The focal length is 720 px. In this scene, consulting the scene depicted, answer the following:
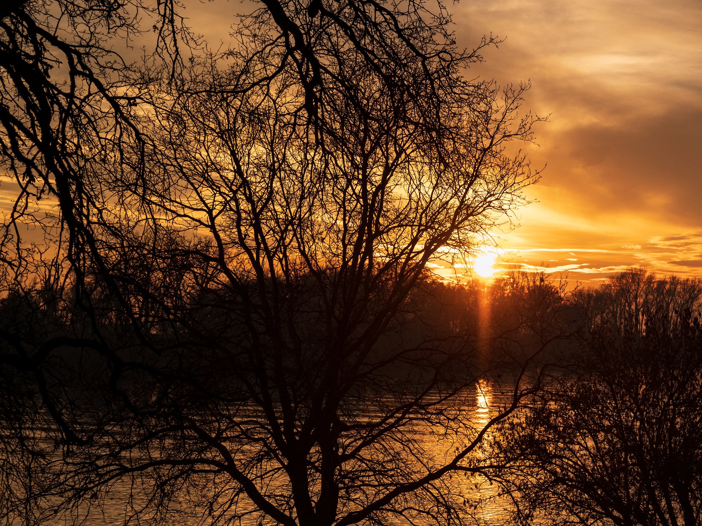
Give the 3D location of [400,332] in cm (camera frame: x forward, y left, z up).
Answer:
(1455, -102, -142)

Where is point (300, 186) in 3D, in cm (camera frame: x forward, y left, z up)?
(1256, 87, 133)

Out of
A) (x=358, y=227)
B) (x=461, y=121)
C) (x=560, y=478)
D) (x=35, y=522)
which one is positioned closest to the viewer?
(x=461, y=121)

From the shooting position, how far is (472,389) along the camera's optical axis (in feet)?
54.4

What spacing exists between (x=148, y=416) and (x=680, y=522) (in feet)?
60.3

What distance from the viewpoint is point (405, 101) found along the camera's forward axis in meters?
6.91

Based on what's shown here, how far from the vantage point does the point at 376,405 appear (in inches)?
610

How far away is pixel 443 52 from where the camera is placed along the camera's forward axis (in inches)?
331

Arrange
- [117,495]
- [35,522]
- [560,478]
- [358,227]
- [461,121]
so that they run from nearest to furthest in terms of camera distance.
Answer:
[461,121] → [35,522] → [358,227] → [560,478] → [117,495]

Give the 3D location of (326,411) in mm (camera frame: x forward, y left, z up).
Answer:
(12295, 423, -2550)

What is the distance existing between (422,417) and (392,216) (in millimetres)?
4007

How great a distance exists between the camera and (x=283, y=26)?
20.4 feet

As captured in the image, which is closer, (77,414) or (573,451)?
(77,414)

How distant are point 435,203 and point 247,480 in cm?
640

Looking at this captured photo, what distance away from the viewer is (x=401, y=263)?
48.7ft

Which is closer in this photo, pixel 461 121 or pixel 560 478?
pixel 461 121

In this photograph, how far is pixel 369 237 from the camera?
12677 millimetres

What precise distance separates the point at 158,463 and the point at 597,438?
10359 millimetres

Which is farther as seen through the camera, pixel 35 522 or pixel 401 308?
pixel 401 308

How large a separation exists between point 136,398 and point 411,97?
8.61m

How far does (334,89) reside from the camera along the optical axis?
6.70m

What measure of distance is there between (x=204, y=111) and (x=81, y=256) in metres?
8.94

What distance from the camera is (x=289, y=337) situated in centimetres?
1559
